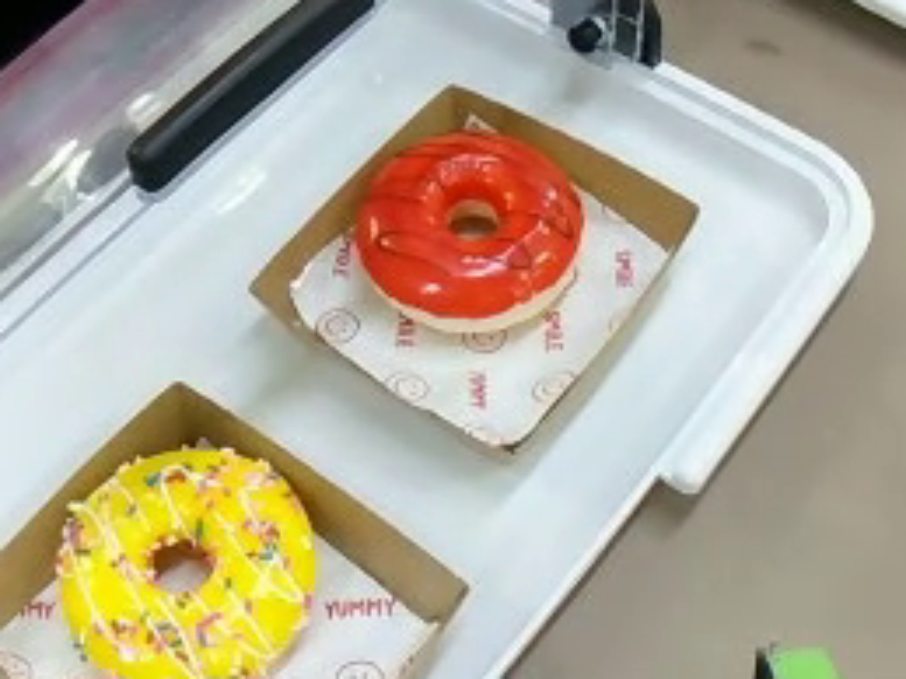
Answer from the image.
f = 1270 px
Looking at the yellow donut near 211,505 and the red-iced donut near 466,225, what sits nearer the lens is the yellow donut.
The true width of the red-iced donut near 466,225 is 0.089 metres.
